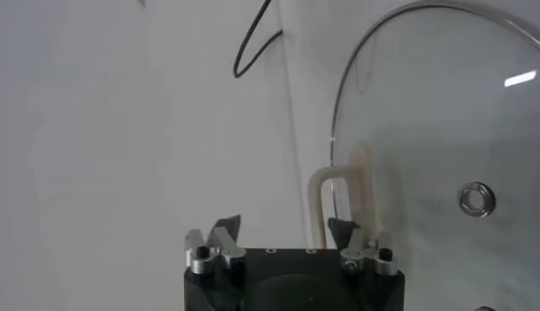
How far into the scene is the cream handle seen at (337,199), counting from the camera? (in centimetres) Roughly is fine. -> 35 centimetres.
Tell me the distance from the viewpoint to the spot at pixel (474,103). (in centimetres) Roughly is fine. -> 13 centimetres.
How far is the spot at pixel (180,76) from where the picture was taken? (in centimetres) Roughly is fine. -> 54 centimetres.
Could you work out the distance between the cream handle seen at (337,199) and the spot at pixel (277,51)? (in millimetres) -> 352 millimetres.
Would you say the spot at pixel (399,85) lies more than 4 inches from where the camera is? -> Yes.
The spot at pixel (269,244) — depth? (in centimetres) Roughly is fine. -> 56 centimetres.
